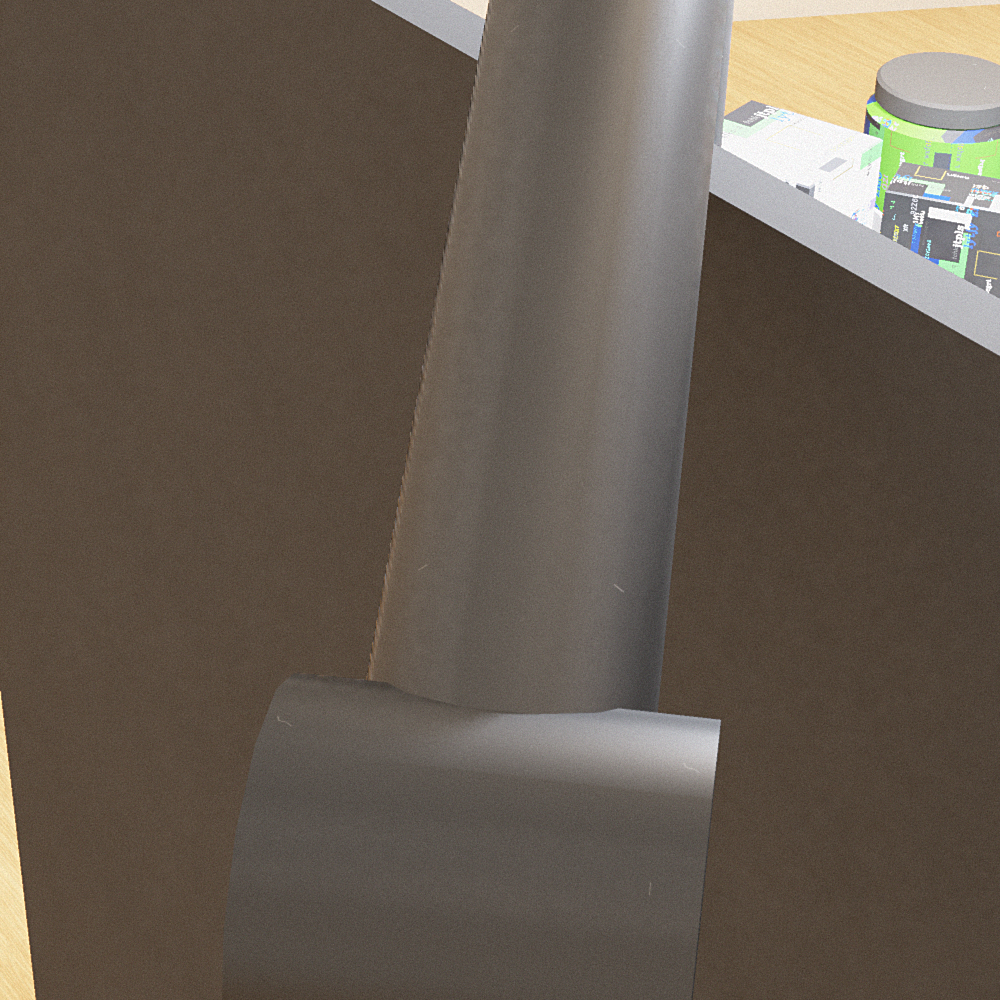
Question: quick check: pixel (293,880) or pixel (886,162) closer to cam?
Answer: pixel (293,880)

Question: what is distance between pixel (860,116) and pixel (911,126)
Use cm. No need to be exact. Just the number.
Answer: 255

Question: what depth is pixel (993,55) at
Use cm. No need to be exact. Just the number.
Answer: 401

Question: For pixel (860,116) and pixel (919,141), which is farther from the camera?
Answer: pixel (860,116)

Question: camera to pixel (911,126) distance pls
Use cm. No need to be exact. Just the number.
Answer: 128

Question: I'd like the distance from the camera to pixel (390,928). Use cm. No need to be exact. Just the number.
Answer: 40

